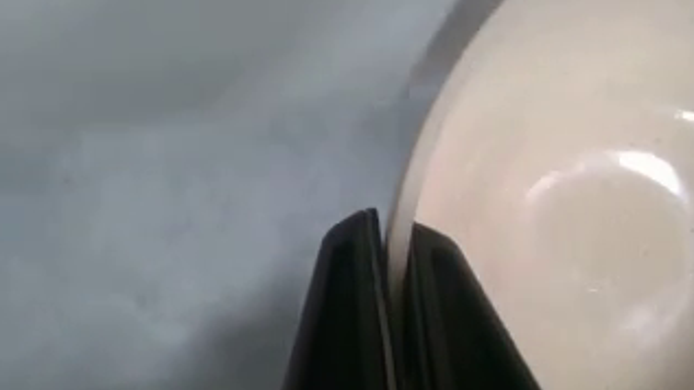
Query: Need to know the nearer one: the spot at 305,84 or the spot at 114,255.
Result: spot at 305,84
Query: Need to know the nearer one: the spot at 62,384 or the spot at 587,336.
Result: spot at 587,336
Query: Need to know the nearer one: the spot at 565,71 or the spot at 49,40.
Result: spot at 565,71
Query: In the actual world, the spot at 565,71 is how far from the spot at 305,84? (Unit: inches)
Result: 14.4
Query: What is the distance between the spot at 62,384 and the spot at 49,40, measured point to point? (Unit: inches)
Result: 15.5
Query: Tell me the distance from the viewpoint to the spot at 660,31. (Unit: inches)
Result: 5.9
